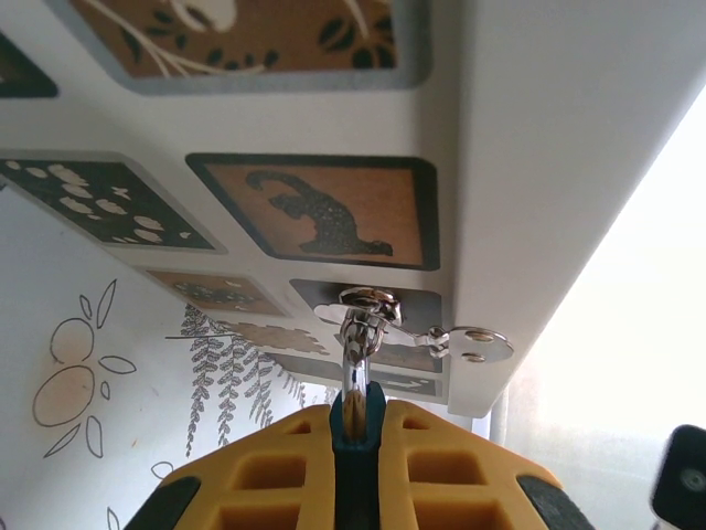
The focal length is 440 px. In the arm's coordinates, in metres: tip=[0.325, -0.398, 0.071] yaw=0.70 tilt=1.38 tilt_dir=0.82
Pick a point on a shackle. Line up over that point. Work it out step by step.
Shackle: pixel (353, 369)
Where the gripper would land: (151, 401)
Offset right in the image ≈ -0.006 m, after correcting for the viewing angle (in raw pixels, the point is right of the landing spot)
Offset up in the image ≈ 0.018 m
Image right, in the arm's axes = (cos(yaw), sin(yaw)) = (cos(0.70), sin(0.70)) = (0.765, 0.644)
Image up, in the arm's axes = (-sin(yaw), cos(yaw)) = (-0.644, 0.765)
Move = offset right × image right + offset up × image up = -0.006 × (0.765, 0.644) + 0.018 × (-0.644, 0.765) = (-0.016, 0.010) m
Target = tip + move = (0.325, -0.398) + (-0.016, 0.010) = (0.309, -0.388) m
Distance to move = √((-0.016)² + 0.010²) = 0.019 m
Lined up to begin with (within 0.02 m)? 0.019 < 0.02, so yes
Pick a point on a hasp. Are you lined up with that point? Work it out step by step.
Hasp: pixel (370, 300)
Where the gripper would land: (151, 401)
Offset right in the image ≈ 0.000 m
Offset up in the image ≈ 0.029 m
Image right, in the arm's axes = (cos(yaw), sin(yaw)) = (cos(0.70), sin(0.70)) = (0.765, 0.644)
Image up, in the arm's axes = (-sin(yaw), cos(yaw)) = (-0.644, 0.765)
Move = offset right × image right + offset up × image up = 0.000 × (0.765, 0.644) + 0.029 × (-0.644, 0.765) = (-0.019, 0.022) m
Target = tip + move = (0.325, -0.398) + (-0.019, 0.022) = (0.306, -0.376) m
Distance to move = √((-0.019)² + 0.022²) = 0.029 m
Lined up (within 0.02 m)? 0.029 ≥ 0.02, so no
